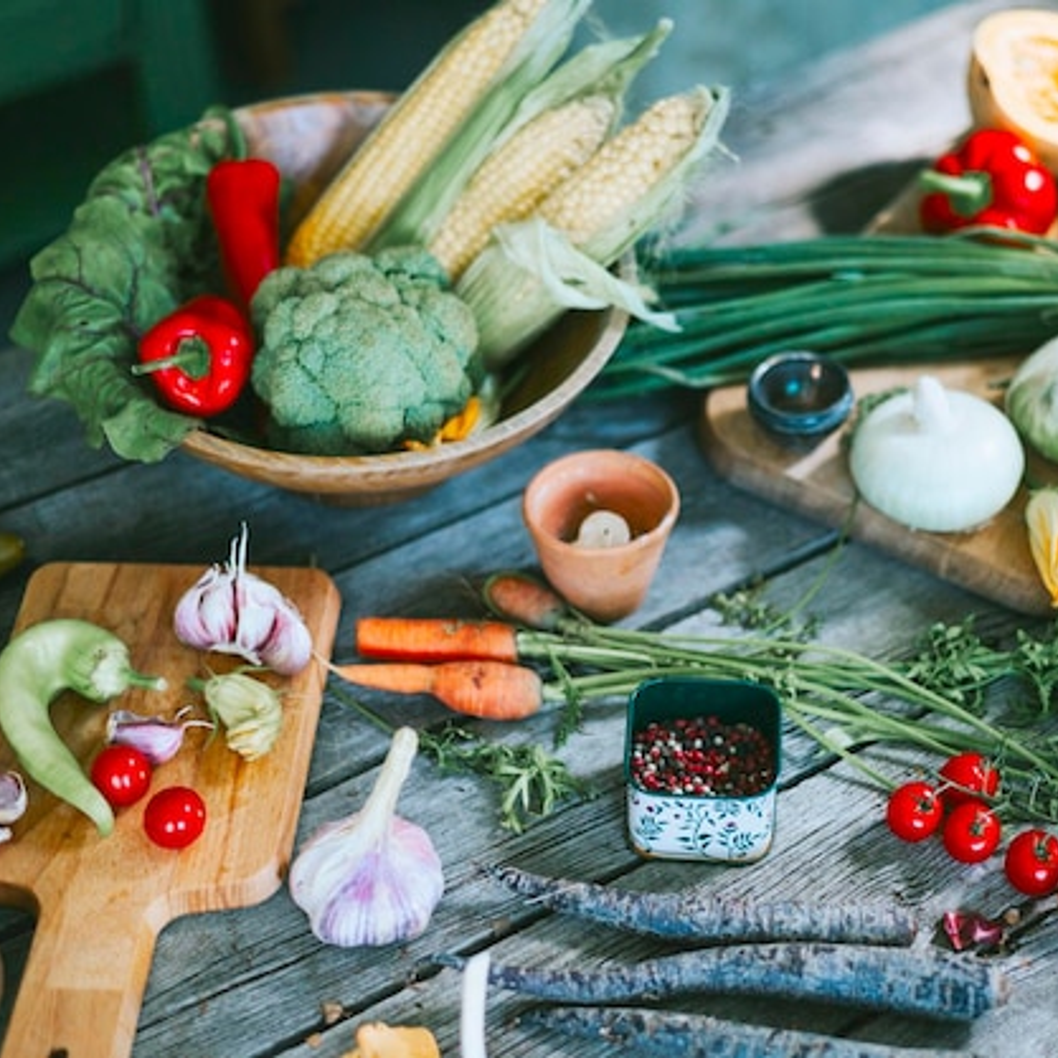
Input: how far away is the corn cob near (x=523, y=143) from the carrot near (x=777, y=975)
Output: 385 mm.
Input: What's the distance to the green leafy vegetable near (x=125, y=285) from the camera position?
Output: 970 mm.
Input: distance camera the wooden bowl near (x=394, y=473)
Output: 929 mm.
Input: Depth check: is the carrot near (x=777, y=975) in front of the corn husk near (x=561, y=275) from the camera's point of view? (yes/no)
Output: Yes.
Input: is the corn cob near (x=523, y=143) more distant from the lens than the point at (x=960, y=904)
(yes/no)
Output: Yes.
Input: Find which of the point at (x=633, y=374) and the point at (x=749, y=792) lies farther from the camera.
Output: The point at (x=633, y=374).
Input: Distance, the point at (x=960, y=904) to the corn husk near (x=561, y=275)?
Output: 303 mm.
